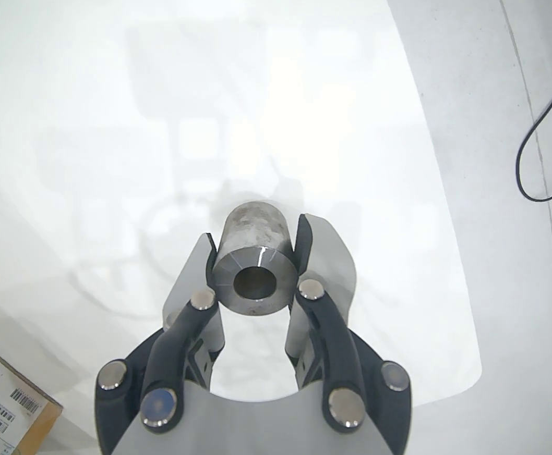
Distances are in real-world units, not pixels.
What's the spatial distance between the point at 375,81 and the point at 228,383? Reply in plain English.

Best guess: 0.264 m.

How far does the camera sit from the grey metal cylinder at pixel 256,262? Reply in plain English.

Roughly 0.098 m.

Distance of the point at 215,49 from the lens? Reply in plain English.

0.115 m, roughly.

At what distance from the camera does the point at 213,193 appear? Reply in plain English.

That's 0.149 m.

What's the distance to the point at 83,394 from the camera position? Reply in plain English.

Maybe 0.250 m.

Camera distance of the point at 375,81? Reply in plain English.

I'd say 0.122 m.

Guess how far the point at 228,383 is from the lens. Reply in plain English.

Around 0.236 m.

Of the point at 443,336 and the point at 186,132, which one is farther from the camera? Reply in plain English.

The point at 443,336 is further away.

